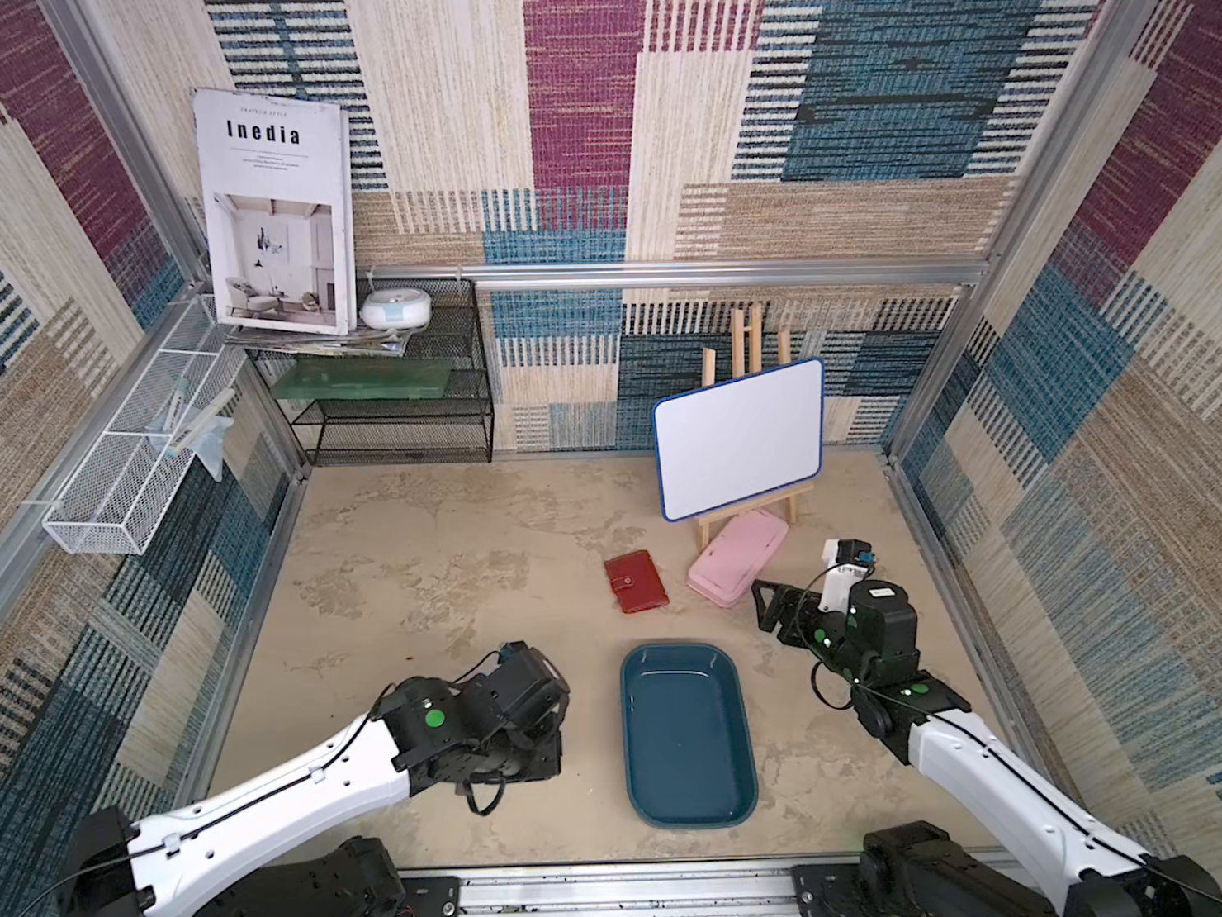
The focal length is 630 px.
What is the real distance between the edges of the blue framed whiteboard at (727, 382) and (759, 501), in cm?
21.9
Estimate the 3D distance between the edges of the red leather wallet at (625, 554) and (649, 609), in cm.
10.5
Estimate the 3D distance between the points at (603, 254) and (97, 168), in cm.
65.5
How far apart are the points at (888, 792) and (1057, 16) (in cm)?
97.2
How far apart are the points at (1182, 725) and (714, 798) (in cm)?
52.2
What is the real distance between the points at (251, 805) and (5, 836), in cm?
40.0
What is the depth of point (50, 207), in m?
0.691
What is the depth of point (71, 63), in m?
0.721
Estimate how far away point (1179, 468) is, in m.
0.683
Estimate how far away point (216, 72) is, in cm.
75.6
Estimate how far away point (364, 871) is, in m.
0.650
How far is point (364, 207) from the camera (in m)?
0.886
